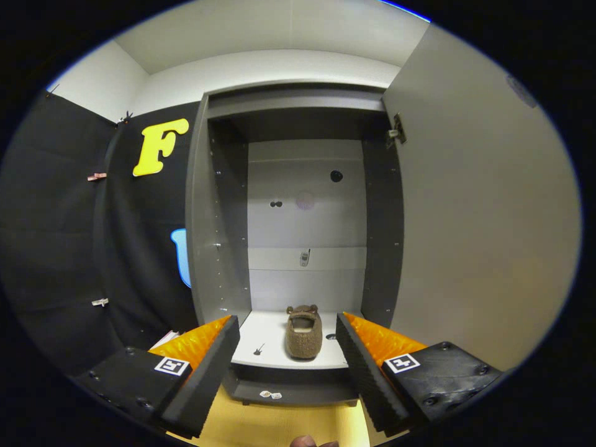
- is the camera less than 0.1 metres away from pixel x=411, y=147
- no
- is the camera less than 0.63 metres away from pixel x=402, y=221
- yes
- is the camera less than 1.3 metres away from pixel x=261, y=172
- yes
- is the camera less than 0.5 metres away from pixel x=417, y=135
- yes
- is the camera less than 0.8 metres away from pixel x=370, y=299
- yes
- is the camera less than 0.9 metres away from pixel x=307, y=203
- yes
